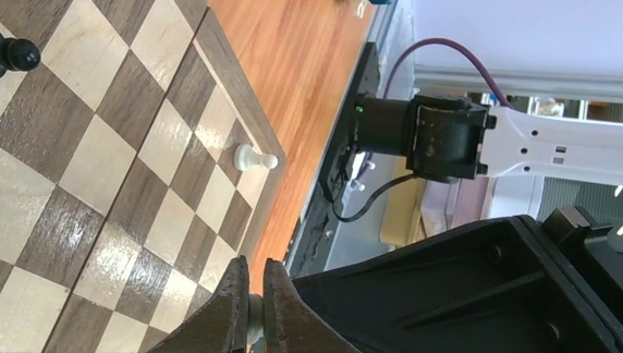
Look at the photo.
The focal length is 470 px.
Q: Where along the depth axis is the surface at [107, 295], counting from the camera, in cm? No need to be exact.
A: The depth is 19 centimetres.
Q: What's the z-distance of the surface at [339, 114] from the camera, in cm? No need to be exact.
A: I'd estimate 53 centimetres.
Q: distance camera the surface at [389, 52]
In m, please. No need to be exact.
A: That's 0.67 metres.
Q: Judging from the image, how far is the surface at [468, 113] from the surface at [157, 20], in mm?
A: Around 365 millimetres, point to point.
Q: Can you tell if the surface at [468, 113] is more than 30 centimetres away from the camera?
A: Yes.
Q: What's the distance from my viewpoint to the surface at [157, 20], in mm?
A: Estimated at 194 millimetres.
